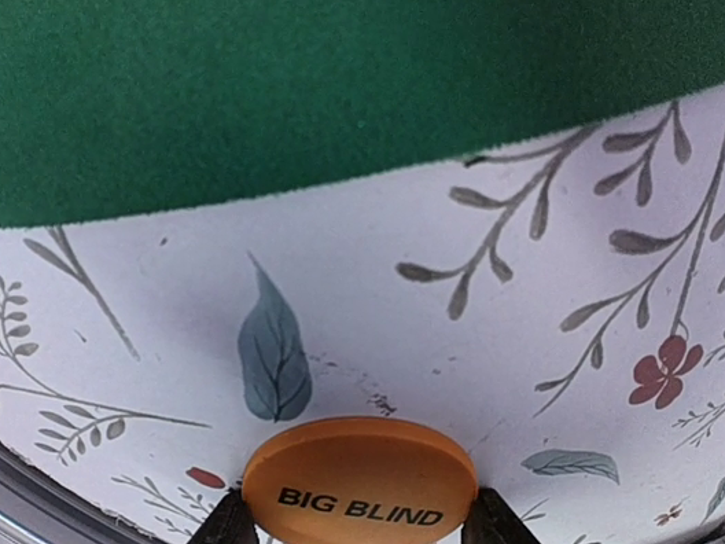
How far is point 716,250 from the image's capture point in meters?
0.06

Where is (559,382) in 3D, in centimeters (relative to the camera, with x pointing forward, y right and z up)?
(7.6, 3.5, -1.9)

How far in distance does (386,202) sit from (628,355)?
2.06 inches

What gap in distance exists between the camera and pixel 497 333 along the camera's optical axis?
2.76 inches

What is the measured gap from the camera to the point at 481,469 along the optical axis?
0.286 feet

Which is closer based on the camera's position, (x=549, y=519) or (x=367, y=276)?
(x=367, y=276)

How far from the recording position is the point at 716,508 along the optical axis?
110mm

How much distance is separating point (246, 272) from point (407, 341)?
0.03 metres

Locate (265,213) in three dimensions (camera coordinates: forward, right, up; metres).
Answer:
(0.060, -0.013, 0.008)

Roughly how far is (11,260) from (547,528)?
0.431ft

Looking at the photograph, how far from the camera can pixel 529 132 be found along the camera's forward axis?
0.176 feet

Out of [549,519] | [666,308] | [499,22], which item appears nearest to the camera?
[499,22]

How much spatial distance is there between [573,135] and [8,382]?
11.0 centimetres

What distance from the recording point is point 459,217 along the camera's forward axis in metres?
0.06

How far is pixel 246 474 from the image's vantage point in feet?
0.27

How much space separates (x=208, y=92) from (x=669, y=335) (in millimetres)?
84

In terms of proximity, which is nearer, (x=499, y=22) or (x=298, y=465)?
(x=499, y=22)

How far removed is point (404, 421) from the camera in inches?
3.10

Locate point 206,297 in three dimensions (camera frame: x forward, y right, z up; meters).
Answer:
(0.066, -0.023, -0.004)

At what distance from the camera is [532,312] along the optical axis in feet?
0.22

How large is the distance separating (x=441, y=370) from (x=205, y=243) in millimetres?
41

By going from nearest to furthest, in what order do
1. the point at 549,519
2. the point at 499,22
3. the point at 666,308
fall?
the point at 499,22, the point at 666,308, the point at 549,519
